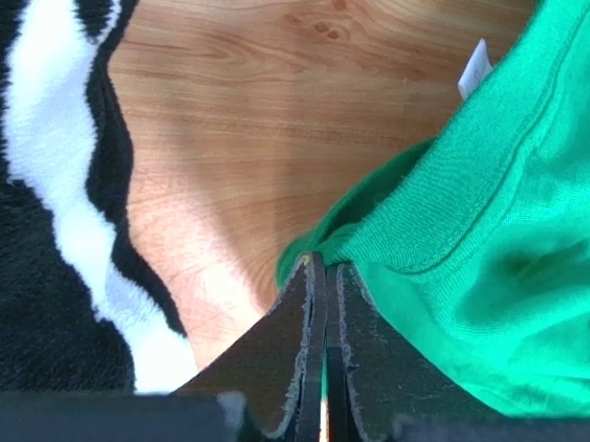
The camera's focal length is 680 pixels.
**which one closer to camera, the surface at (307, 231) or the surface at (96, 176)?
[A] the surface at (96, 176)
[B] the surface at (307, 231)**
A

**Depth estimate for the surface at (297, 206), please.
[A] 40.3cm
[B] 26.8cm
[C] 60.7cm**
B

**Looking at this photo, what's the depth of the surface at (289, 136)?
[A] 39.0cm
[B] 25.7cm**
B

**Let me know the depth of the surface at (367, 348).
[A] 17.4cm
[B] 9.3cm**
B

